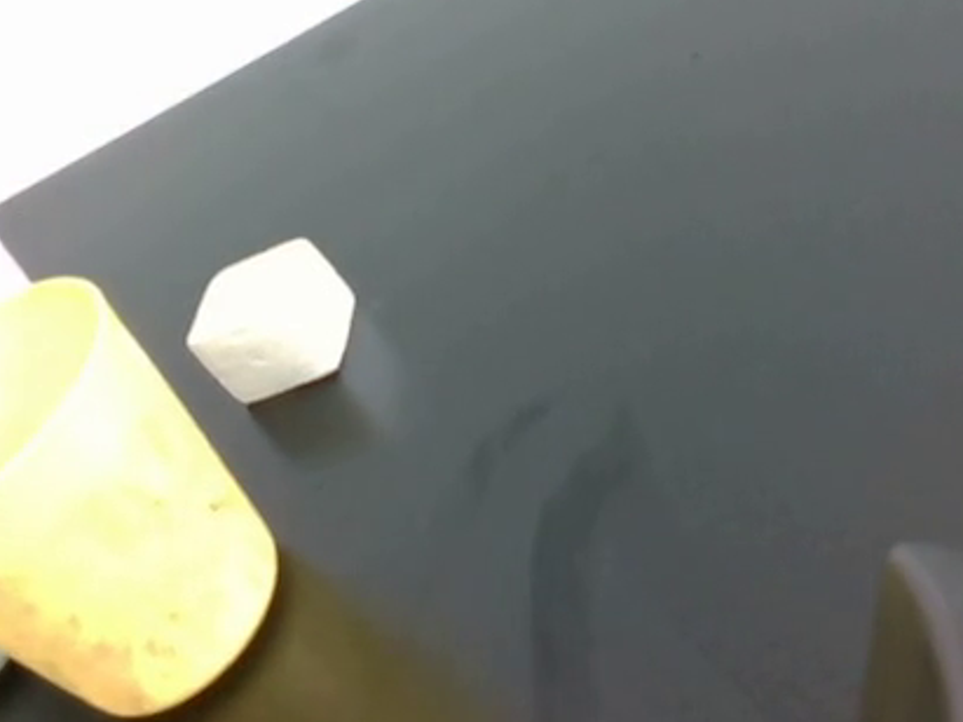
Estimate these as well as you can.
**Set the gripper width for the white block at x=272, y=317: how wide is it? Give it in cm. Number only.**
4.1

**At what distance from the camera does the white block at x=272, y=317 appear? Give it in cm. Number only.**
32.6

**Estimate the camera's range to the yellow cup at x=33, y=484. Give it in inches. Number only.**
9.5

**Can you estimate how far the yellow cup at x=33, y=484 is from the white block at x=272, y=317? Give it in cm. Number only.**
9.5

